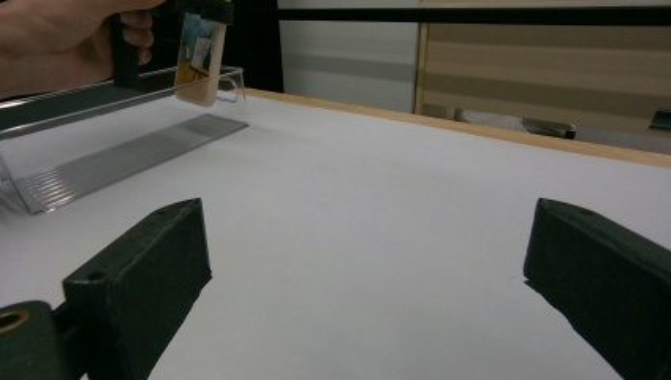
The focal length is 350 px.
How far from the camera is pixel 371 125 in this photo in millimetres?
445

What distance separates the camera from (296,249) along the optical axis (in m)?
0.241

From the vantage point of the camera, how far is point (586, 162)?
0.337m

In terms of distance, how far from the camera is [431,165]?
13.54 inches

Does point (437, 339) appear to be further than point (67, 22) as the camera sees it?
No

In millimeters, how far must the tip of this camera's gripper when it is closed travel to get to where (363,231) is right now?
145

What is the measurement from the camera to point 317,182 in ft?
1.056

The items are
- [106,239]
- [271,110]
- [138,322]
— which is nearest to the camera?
[138,322]

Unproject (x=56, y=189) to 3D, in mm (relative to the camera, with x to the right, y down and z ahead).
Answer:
(-251, 0, 307)

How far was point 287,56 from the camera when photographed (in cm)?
178.0

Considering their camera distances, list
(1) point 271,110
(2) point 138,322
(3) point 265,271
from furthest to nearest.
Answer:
(1) point 271,110
(3) point 265,271
(2) point 138,322

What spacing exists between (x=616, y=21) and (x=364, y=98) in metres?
0.969

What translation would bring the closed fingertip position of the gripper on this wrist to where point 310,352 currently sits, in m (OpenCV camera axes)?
(-0.021, 0.075, 0.060)

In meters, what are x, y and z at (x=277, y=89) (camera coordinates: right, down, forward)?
(-0.274, -0.482, 1.654)

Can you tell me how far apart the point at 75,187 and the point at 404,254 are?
30.3 cm

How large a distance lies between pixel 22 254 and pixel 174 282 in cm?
25.8

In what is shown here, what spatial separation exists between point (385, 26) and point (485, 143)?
1231 mm

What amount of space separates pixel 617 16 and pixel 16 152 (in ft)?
3.834

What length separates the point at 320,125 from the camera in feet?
1.486

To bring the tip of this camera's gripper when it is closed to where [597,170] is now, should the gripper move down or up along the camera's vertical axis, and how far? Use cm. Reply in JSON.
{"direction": "up", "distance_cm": 2.5}

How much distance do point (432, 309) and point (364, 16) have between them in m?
1.177

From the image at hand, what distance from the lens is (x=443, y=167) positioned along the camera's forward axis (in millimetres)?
338

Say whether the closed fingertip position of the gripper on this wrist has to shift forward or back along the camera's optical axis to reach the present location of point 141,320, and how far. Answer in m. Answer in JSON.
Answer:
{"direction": "back", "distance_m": 0.048}

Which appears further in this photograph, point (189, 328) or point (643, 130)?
point (643, 130)

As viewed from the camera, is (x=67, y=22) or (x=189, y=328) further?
(x=67, y=22)

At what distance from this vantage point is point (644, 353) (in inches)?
2.51

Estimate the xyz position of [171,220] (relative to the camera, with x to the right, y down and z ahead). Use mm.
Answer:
(-37, 7, 78)
